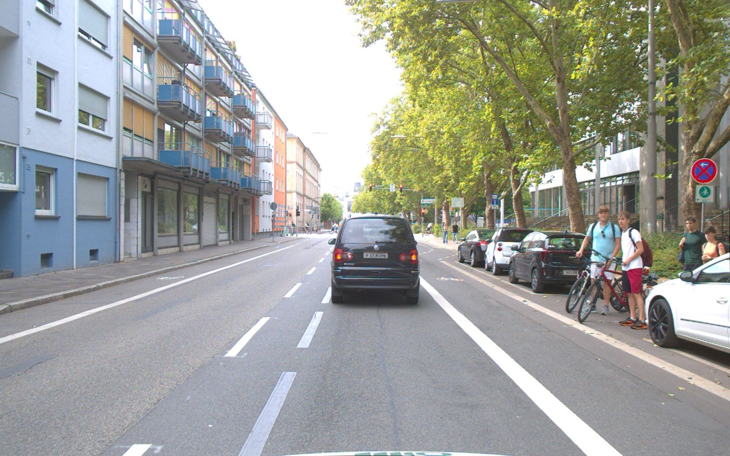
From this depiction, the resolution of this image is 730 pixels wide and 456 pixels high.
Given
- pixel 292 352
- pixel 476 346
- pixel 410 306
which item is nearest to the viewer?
pixel 292 352

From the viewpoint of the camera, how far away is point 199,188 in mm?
34969

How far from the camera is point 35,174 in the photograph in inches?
674

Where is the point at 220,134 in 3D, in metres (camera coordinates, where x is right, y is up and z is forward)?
(-8.76, 4.98, 35.81)

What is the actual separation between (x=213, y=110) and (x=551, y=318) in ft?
104

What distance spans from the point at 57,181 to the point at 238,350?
538 inches

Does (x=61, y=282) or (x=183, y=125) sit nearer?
(x=61, y=282)

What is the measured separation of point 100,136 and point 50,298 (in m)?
9.40

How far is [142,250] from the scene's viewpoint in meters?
25.3

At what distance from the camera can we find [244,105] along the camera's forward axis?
4346cm

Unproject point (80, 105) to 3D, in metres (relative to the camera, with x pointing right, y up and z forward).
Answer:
(-9.44, 3.70, 19.97)

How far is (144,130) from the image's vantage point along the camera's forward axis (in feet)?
84.7

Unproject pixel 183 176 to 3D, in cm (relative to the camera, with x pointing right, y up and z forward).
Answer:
(-916, 220, 2999)

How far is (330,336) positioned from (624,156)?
1826 inches

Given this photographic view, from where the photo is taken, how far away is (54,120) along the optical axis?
1803 centimetres

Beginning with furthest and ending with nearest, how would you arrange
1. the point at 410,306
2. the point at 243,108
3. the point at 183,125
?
1. the point at 243,108
2. the point at 183,125
3. the point at 410,306

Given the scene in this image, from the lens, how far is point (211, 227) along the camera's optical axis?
37.8 m

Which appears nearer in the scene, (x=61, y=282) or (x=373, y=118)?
(x=61, y=282)

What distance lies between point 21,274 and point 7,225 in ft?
4.22

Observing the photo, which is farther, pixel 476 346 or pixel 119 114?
pixel 119 114

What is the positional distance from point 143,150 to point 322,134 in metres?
26.4

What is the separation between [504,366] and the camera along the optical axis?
22.3ft

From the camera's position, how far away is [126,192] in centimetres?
2472
